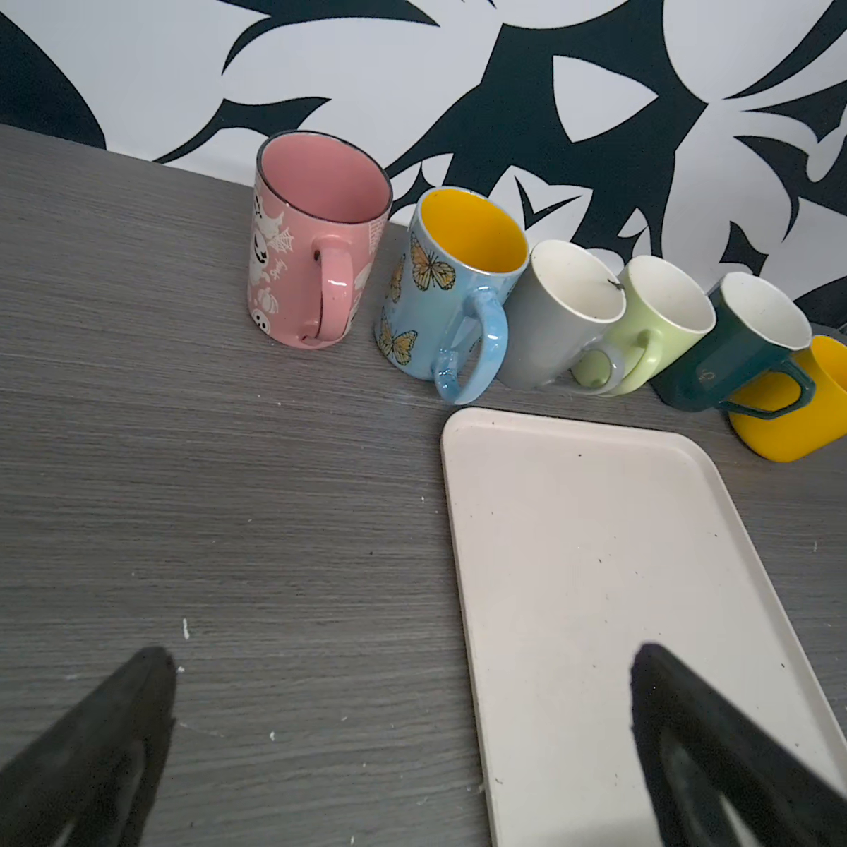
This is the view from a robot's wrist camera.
### how far left-right is the pale green mug located at 645,330 relative to the hand
Answer in cm. Return JSON. Count left as positive.
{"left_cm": -19.8}

### Tool tip moves 10 cm along its heading. Still short of the pale green mug located at 645,330 afterwards? Return JSON.
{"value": true}

